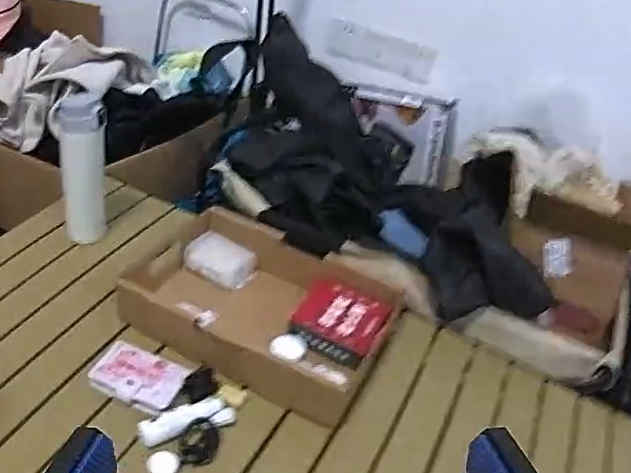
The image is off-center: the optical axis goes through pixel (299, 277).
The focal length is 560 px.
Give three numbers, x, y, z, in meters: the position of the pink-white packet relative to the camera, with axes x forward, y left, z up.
[0.619, 0.182, -0.102]
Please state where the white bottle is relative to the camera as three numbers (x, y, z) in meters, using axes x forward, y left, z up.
[0.725, 0.290, 0.158]
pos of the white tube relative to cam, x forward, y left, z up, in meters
[0.569, 0.117, -0.143]
